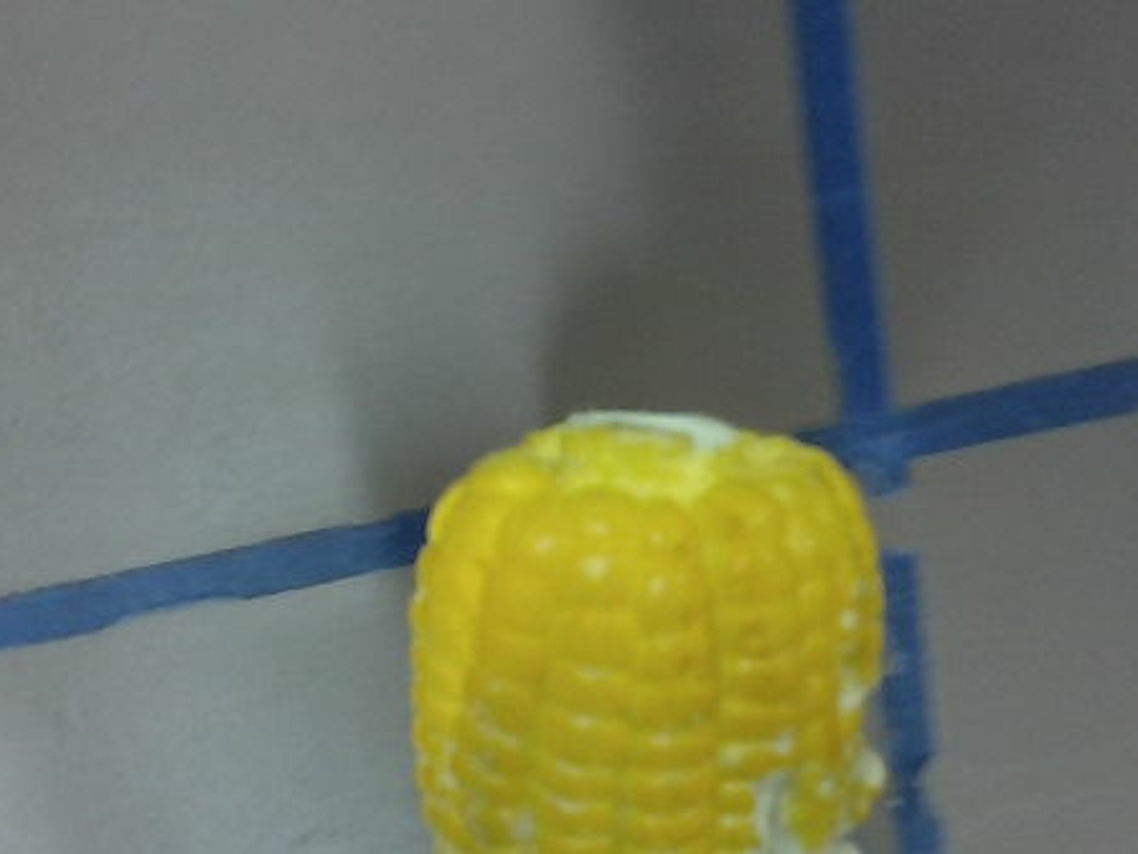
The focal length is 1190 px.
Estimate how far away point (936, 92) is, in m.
0.20
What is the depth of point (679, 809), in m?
0.13
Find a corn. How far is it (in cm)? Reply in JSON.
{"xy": [651, 758], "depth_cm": 12.5}
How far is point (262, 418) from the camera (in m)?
0.21
